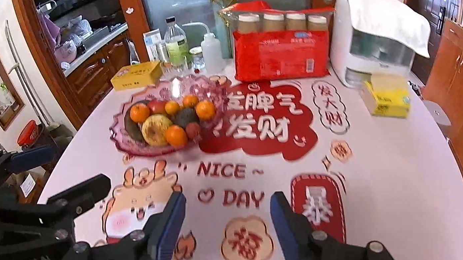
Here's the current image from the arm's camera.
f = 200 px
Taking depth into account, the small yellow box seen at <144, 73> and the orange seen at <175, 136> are 362 millimeters apart.
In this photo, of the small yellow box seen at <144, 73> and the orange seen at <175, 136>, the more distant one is the small yellow box.
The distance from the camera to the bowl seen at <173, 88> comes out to 515 millimeters.
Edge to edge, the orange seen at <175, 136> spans 48 millimeters.
